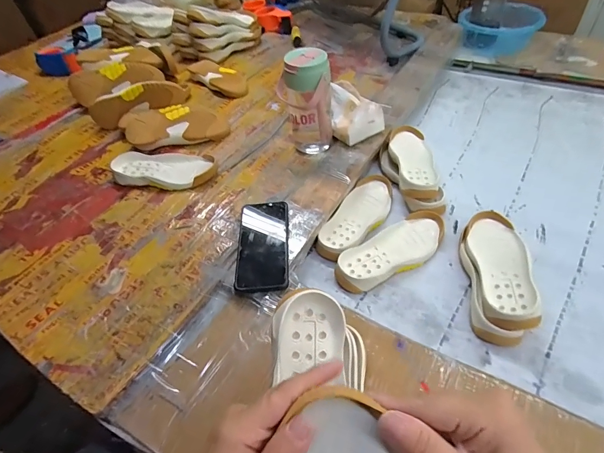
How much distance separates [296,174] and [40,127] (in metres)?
0.704

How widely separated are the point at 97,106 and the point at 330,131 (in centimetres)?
54.0

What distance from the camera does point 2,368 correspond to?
1185mm

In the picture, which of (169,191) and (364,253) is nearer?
(364,253)

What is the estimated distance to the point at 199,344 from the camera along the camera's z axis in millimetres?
493

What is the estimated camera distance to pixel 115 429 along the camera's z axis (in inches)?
17.68

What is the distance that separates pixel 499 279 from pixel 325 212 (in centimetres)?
28.7

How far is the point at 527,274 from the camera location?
494 millimetres

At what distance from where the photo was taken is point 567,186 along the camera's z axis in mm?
665

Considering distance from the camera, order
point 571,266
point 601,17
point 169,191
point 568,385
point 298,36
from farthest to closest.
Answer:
1. point 601,17
2. point 298,36
3. point 169,191
4. point 571,266
5. point 568,385

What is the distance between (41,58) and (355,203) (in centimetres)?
113.3

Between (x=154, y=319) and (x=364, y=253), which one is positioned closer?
(x=154, y=319)

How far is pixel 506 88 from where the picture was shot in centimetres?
93.1

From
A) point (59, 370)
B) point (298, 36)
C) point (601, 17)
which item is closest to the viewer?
point (59, 370)

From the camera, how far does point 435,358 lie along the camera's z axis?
0.442 metres

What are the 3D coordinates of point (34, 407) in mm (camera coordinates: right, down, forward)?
(-852, 581, 1201)

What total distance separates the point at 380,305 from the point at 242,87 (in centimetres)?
69.2

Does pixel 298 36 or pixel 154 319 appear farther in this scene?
pixel 298 36

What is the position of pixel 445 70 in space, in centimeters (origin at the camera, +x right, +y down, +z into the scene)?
(40.6, -43.9, 99.2)

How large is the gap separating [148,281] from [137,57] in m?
0.714

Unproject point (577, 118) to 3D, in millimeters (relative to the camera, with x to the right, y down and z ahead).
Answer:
(638, -248, 798)

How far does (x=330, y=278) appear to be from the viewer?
590 millimetres

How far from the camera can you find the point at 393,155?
0.715m
